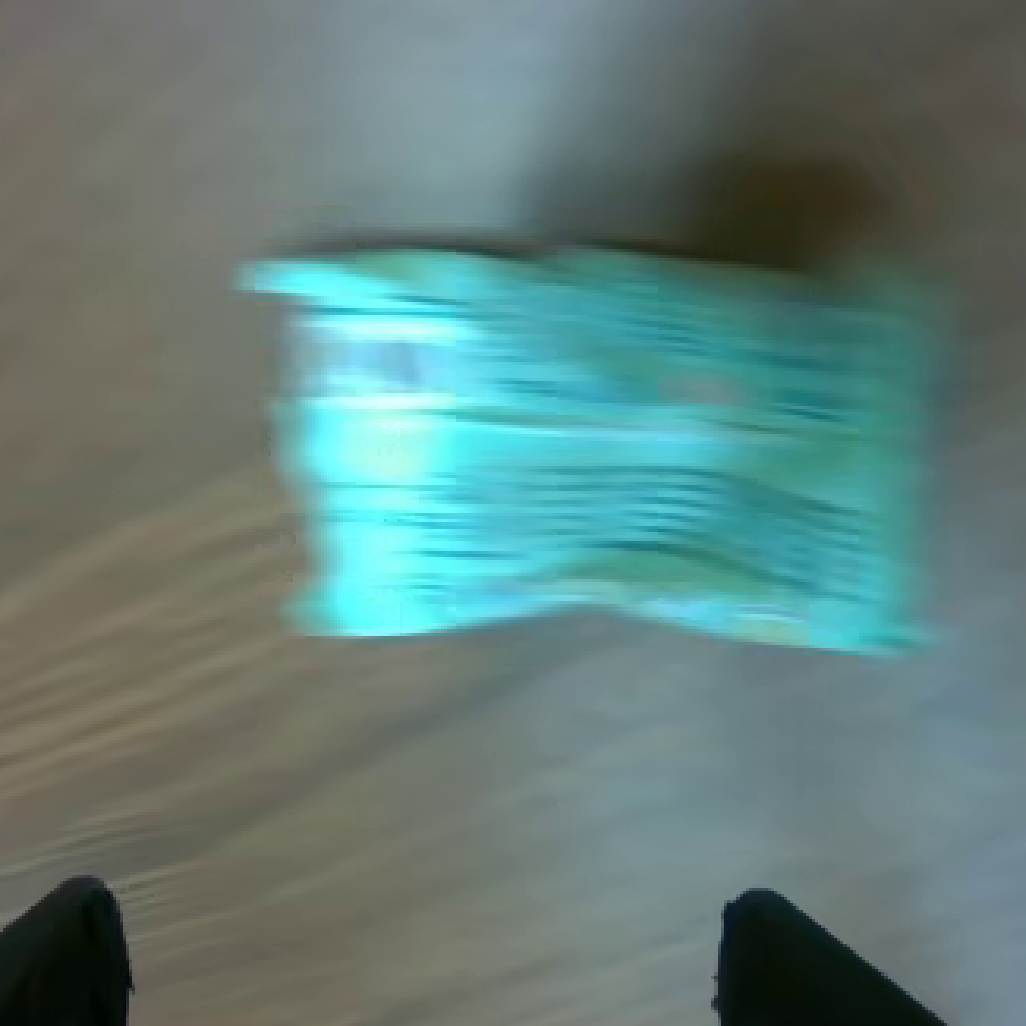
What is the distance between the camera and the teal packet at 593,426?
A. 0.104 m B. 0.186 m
B. 0.186 m
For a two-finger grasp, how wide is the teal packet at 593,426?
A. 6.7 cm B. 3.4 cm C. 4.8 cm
A. 6.7 cm
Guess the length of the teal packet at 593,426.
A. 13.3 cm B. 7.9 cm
A. 13.3 cm
